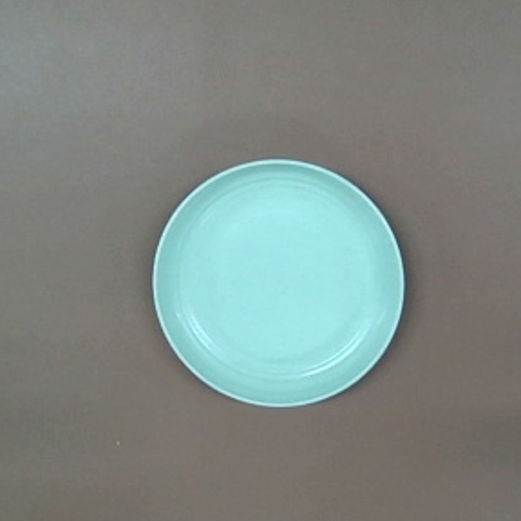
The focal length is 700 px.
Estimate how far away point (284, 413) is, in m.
0.600
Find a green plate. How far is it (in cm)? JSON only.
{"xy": [277, 283], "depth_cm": 57.4}
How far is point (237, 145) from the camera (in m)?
0.558
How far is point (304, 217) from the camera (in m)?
0.561
